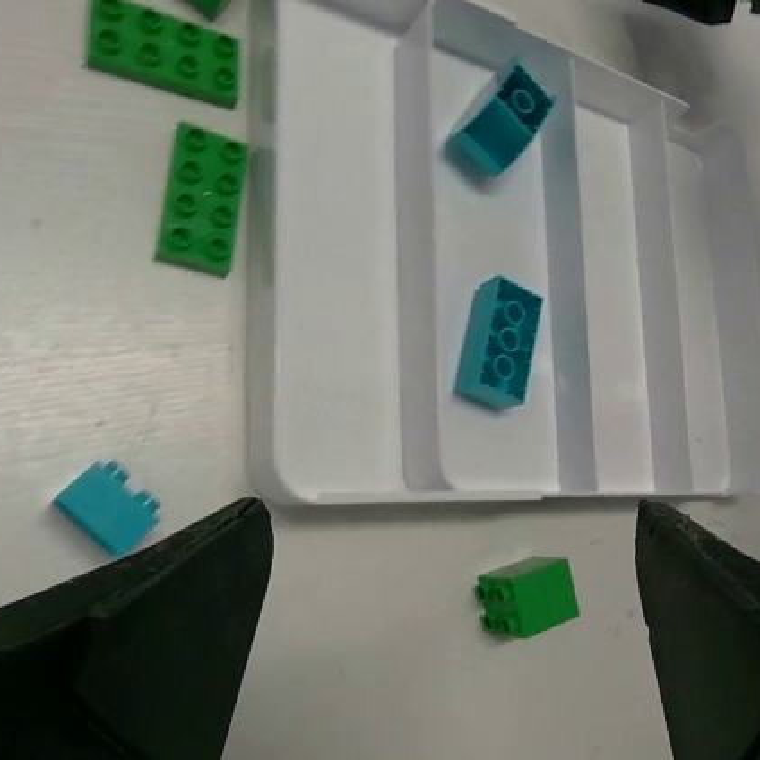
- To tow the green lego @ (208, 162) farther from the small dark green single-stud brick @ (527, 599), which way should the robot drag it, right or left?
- Left.
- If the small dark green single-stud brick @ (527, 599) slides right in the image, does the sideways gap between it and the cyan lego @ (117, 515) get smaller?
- No.
